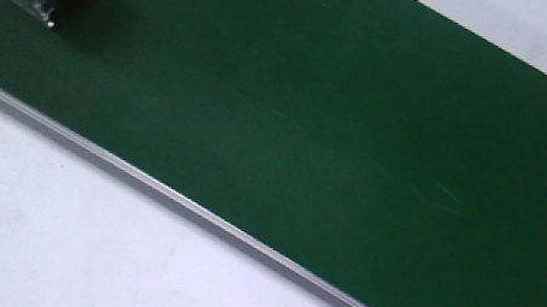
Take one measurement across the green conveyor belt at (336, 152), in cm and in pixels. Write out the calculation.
True size ≈ 14.4 cm
Edge pixels: (280, 251), (421, 5)
Size in pixels = sqrt((421 - 280)^2 + (251 - 5)^2) = 284 px
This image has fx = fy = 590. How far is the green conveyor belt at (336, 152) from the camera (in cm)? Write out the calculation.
Depth = focal length * true size / size in pixels = 590 * 14.4 / 284 = 29.9 cm
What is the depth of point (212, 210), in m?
0.27
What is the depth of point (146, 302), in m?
0.33
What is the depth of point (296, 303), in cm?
33.5
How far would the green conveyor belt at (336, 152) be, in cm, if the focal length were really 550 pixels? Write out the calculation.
Depth = focal length * true size / size in pixels = 550 * 14.4 / 284 = 27.9 cm
